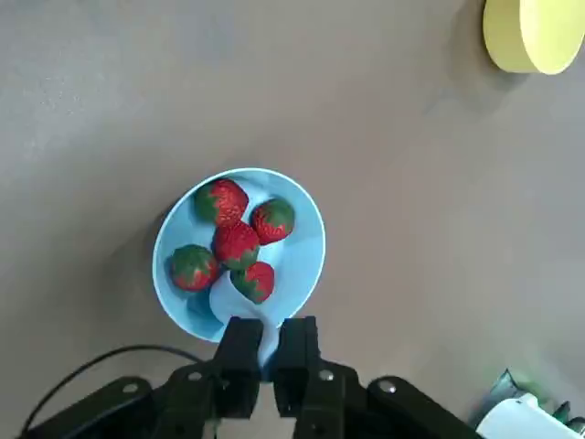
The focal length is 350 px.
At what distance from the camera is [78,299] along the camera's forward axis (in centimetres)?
23.1

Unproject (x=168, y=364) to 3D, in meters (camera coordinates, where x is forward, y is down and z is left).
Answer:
(0.270, 0.108, 0.097)

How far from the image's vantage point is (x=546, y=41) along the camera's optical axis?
0.383 m

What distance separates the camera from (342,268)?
1.094 ft

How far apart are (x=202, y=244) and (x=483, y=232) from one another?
13.56 inches

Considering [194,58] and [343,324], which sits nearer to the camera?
[194,58]

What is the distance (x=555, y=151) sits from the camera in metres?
0.471

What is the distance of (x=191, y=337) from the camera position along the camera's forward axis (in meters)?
0.274

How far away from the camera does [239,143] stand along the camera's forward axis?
0.866 feet

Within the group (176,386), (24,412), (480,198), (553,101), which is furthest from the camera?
(553,101)

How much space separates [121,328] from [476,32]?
0.427 m

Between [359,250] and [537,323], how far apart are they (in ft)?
1.289

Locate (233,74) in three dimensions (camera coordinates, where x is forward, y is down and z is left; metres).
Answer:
(0.252, -0.107, 0.044)

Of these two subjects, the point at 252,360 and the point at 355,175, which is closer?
the point at 252,360

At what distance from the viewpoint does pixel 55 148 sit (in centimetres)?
21.1

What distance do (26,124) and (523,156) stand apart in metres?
0.500

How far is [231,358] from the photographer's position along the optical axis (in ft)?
0.371

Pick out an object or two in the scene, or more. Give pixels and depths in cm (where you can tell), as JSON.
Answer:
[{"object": "pale spoon", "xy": [235, 298]}, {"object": "blue bowl", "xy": [306, 265], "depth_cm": 26.8}]
